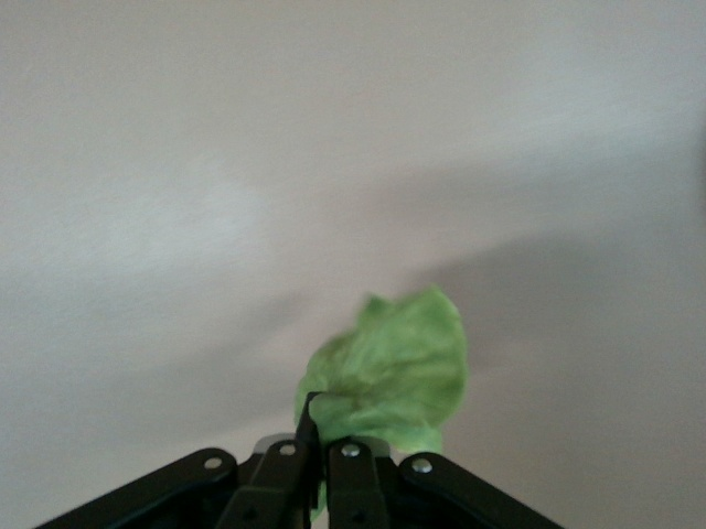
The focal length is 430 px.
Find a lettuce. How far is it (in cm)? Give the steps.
Position in the image: (393, 368)
Endpoints: (312, 357), (466, 375)
Span in pixels = √((466 - 312)² + (375 - 357)²) = 155 px
Real span ≈ 5.9 cm
Depth = focal length × real span / span in pixels = 430 × 5.9 / 155 = 16.4 cm
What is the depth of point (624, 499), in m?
0.263
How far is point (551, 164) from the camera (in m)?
0.232
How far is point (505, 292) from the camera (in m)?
0.243
